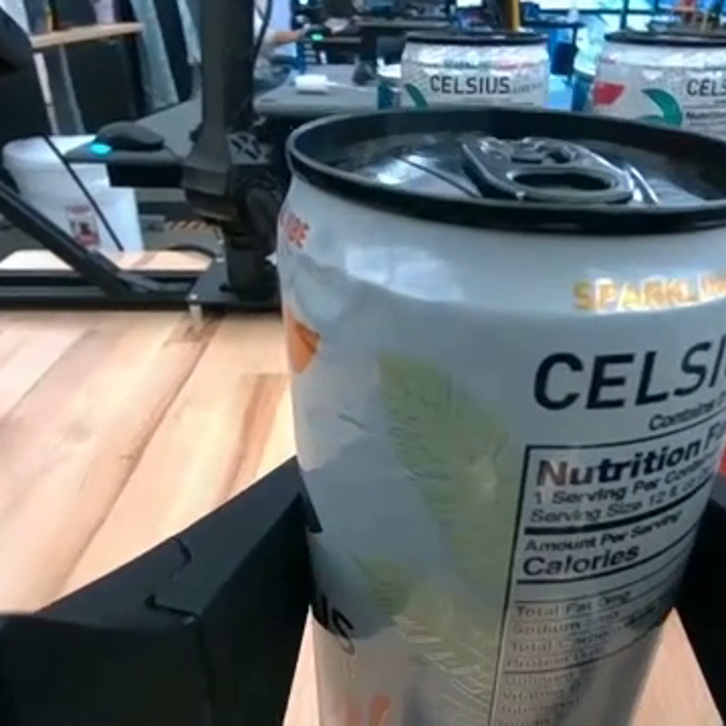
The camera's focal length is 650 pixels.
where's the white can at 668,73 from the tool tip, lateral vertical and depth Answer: right 7.5 cm; up 7.3 cm; forward 16.2 cm
